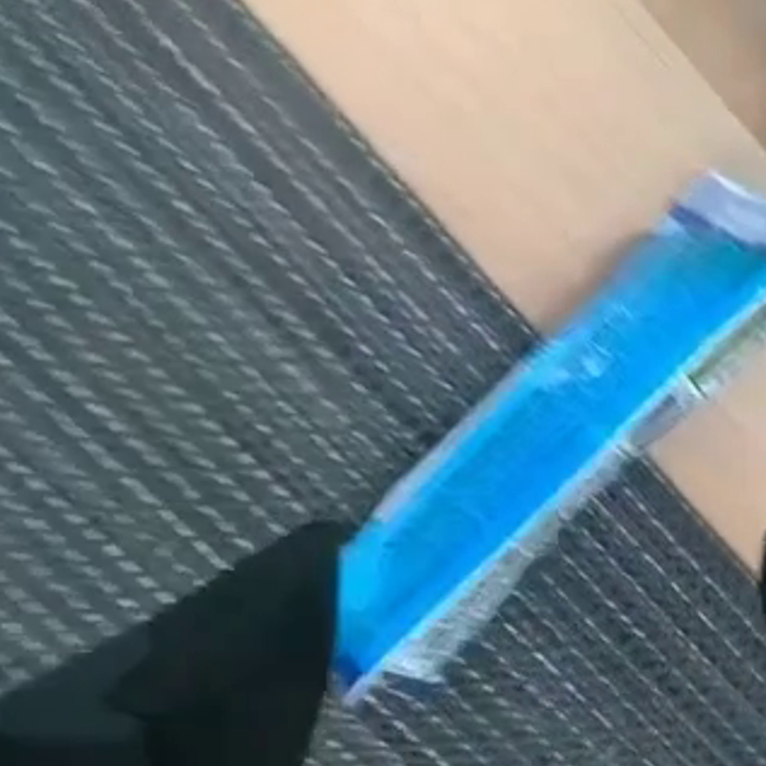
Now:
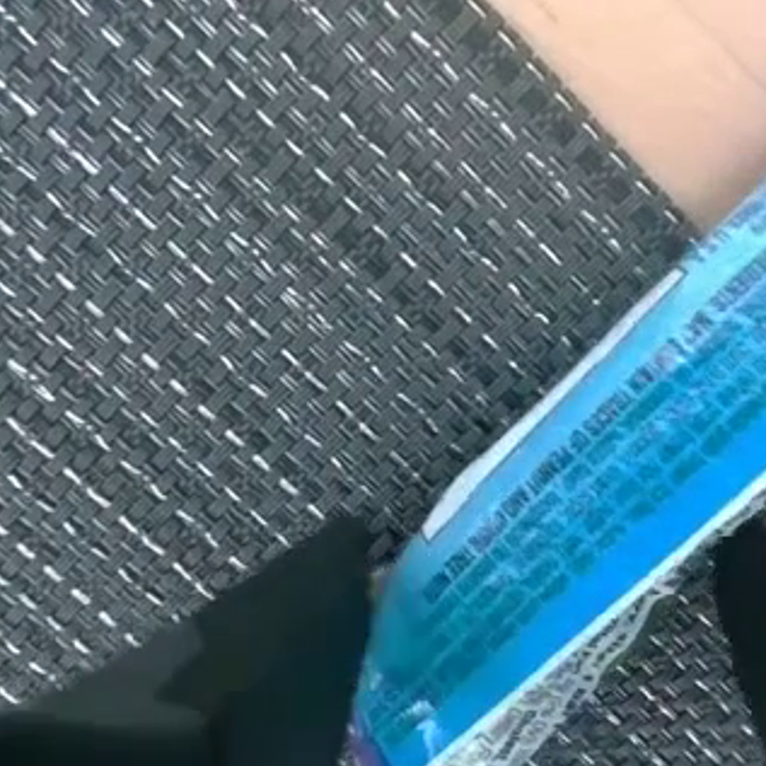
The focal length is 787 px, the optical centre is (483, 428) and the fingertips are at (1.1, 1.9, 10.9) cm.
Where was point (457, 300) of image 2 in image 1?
[395, 374]
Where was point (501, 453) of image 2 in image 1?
[422, 471]
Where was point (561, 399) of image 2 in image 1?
[460, 438]
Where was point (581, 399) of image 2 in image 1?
[473, 439]
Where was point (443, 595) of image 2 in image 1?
[389, 554]
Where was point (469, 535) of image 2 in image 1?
[405, 518]
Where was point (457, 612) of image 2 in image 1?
[398, 567]
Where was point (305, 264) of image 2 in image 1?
[298, 349]
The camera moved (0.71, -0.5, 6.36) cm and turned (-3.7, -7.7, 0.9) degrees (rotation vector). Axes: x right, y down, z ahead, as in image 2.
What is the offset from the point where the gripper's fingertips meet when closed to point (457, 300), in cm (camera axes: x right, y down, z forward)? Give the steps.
Same point in image 1: (395, 374)
Lens distortion: small
Without the rotation = (395, 374) rotated by (3.7, 7.7, -0.9) degrees = (500, 324)
Parallax in x = 500 - 457 = 43 px
Pixels from centre = 500 - 483 = 17 px
Depth = (focal length * move right - pixels from centre * move ahead) / parallax = (787 * 0.71 - 17 * 6.36) / 43 = (558.77 - 108.12) / 43 = 450.65 / 43 = 10.5 cm
Right of the camera = (x - centre x) * depth / focal length = (457 - 483) * 10.5 / 787 = -0.3 cm
Down from the camera = (y - centre y) * depth / focal length = (300 - 428) * 10.5 / 787 = -1.7 cm
Offset = (right, down, depth) - fingertips = (-0.3, -1.7, 10.5) - (1.1, 1.9, 10.9) = (-1.4, -3.6, -0.4) cm
Between the fingers? no
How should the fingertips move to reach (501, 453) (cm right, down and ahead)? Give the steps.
Same point in image 1: (422, 471)
Lens distortion: small
Without the rotation = (422, 471) rotated by (3.7, 7.7, -0.9) degrees = (528, 420)
Parallax in y = 420 - 453 = -33 px
Pixels from centre = 420 - 428 = -8 px
Depth = (focal length * move down - pixels from centre * move ahead) / parallax = (787 * (-0.5) - (-8) * 6.36) / (-33) = (-393.5 - (-50.88)) / (-33) = -342.62 / (-33) = 10.4 cm
Right of the camera = (x - centre x) * depth / focal length = (501 - 483) * 10.4 / 787 = 0.2 cm
Down from the camera = (y - centre y) * depth / focal length = (453 - 428) * 10.4 / 787 = 0.3 cm
Offset = (right, down, depth) - fingertips = (0.2, 0.3, 10.4) - (1.1, 1.9, 10.9) = (-0.9, -1.6, -0.5) cm
Between the fingers? maybe
